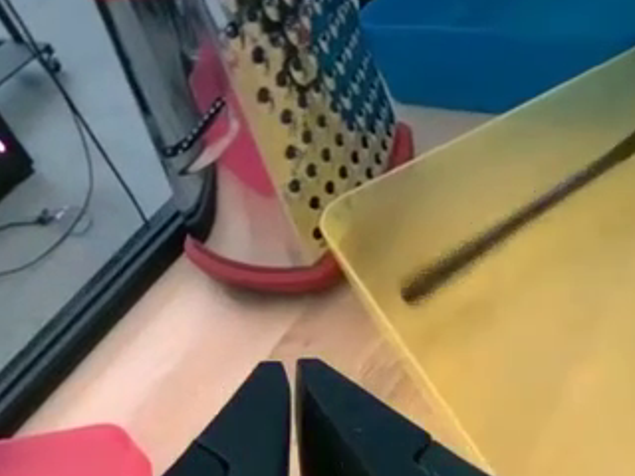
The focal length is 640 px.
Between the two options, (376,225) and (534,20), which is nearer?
(376,225)

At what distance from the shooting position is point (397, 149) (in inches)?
16.50

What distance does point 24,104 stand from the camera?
2.891 m

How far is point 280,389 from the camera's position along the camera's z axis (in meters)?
0.091

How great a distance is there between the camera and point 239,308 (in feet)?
1.288

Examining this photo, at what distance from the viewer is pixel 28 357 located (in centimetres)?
38.1

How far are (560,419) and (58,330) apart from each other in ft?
0.950

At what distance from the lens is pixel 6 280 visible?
1.943m

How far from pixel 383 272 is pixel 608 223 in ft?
0.387

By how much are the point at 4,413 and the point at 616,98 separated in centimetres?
38.6

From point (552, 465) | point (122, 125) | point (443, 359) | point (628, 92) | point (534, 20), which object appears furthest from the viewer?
point (122, 125)

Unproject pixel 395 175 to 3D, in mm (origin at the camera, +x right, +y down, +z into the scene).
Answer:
(38, -31, 339)

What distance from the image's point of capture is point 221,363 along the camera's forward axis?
14.37 inches

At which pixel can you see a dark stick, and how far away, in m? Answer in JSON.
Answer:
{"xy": [536, 207], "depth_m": 0.378}

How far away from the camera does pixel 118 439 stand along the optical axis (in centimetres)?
26.2

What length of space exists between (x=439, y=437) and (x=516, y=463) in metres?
0.034

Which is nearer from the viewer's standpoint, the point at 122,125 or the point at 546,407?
the point at 546,407

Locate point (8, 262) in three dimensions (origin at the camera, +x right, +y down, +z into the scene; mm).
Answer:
(-1025, 80, 2013)
